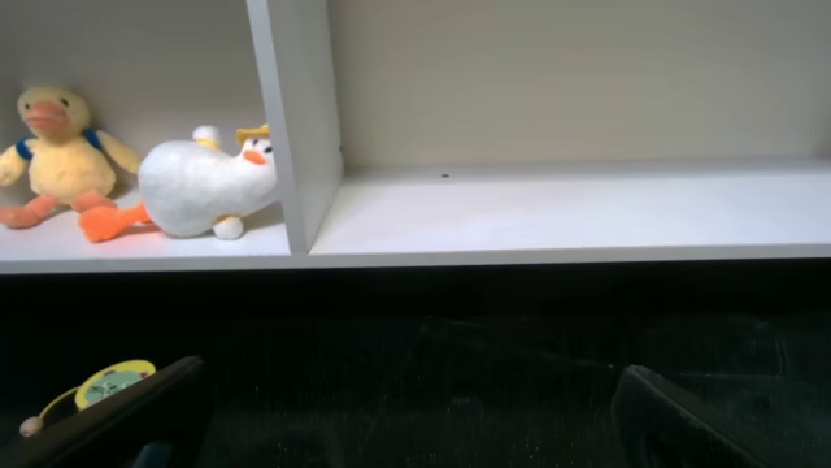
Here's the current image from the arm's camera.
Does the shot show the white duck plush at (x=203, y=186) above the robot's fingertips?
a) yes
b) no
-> a
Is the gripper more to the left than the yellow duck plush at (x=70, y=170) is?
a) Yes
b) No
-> b
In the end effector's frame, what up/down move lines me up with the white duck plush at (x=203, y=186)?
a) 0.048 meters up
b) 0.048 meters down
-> b
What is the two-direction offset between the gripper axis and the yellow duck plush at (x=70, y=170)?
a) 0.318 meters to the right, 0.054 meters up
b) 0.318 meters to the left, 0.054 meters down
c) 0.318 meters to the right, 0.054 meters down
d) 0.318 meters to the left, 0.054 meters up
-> b
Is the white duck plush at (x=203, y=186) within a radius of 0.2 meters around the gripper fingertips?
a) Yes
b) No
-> b
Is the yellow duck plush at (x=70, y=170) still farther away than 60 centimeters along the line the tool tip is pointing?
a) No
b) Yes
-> a
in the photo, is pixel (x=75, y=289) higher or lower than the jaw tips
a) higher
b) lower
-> a
